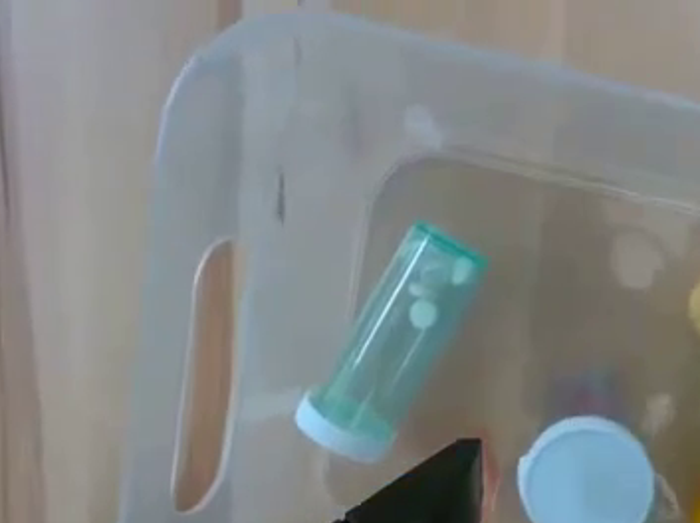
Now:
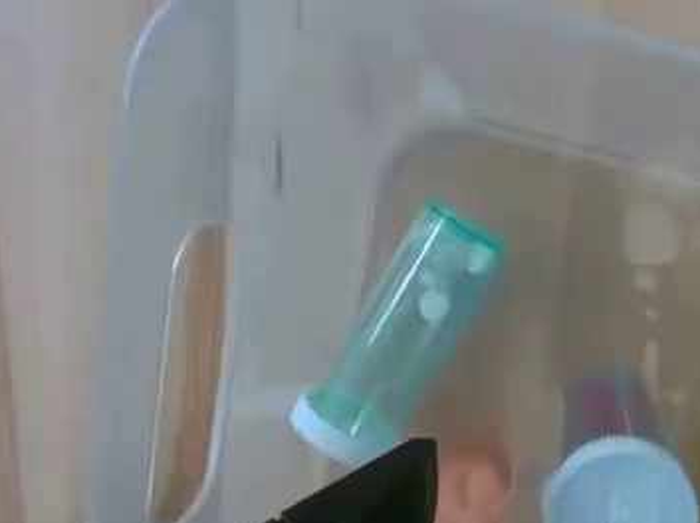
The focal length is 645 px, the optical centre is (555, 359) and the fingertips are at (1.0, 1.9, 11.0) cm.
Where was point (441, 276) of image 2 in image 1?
[428, 287]
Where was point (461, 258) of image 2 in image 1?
[445, 271]
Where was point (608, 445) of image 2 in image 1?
[575, 422]
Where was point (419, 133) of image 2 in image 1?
[406, 161]
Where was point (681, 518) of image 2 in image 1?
[639, 485]
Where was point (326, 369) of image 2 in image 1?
[326, 373]
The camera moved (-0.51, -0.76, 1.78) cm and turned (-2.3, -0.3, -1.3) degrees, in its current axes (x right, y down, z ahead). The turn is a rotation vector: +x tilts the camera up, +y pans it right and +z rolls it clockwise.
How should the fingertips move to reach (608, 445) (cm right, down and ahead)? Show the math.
Match in image 1: (575, 422)
Lens distortion: small
With the camera's turn undone = (575, 422) rotated by (2.3, 0.3, 1.3) degrees = (577, 396)
Parallax in y = 396 - 445 = -49 px
Pixels from centre = 396 - 359 = 37 px
Depth = (focal length * move down - pixels from centre * move ahead) / parallax = (645 * (-0.76) - 37 * 1.78) / (-49) = (-490.2 - 65.86) / (-49) = -556.06 / (-49) = 11.3 cm
Right of the camera = (x - centre x) * depth / focal length = (608 - 555) * 11.3 / 645 = 0.9 cm
Down from the camera = (y - centre y) * depth / focal length = (445 - 359) * 11.3 / 645 = 1.5 cm
Offset = (right, down, depth) - fingertips = (0.9, 1.5, 11.3) - (1.0, 1.9, 11.0) = (-0.1, -0.4, 0.3) cm
Is that point where the fingertips would close? yes
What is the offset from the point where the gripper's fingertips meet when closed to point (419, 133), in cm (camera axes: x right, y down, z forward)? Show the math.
Match in image 1: (406, 161)
Lens distortion: small
With the camera's turn undone = (406, 161) rotated by (2.3, 0.3, 1.3) degrees = (412, 129)
Parallax in x = 412 - 419 = -7 px, too small to triangulate
Depth ~ 15.9 cm
Right of the camera = (x - centre x) * depth / focal length = (419 - 555) * 15.9 / 645 = -3.4 cm
Down from the camera = (y - centre y) * depth / focal length = (133 - 359) * 15.9 / 645 = -5.6 cm
Offset = (right, down, depth) - fingertips = (-3.4, -5.6, 15.9) - (1.0, 1.9, 11.0) = (-4.4, -7.5, 4.9) cm
Is that point where the fingertips would close? no
